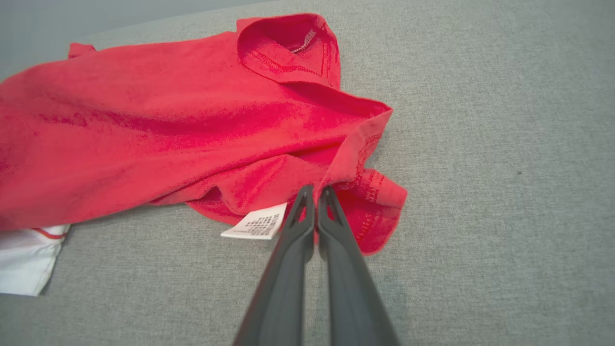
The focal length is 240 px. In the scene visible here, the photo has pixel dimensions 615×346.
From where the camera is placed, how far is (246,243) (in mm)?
168

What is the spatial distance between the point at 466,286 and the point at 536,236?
2.32 inches

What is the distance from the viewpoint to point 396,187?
5.83 inches

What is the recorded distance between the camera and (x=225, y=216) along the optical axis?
0.168 m

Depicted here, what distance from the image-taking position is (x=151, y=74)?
0.186m

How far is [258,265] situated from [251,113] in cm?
11.0

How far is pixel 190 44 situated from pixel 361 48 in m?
0.157

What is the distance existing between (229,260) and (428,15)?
0.970 ft

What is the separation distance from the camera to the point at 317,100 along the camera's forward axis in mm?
190

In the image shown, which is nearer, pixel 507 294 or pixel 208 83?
pixel 507 294

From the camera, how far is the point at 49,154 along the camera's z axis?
0.183 metres

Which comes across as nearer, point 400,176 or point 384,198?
point 384,198

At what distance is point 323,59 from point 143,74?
0.490 feet

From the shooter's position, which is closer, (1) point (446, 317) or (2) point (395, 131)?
(1) point (446, 317)

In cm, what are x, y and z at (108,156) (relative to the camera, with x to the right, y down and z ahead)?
(-15.5, -1.2, 18.1)

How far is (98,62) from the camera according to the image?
17.1 centimetres

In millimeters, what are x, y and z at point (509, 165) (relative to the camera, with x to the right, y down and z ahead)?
(146, -5, 167)

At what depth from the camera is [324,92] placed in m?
0.185

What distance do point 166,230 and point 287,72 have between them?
15.9 centimetres

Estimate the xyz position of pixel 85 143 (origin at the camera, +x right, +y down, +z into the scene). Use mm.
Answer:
(-177, -23, 183)

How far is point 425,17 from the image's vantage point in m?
0.237
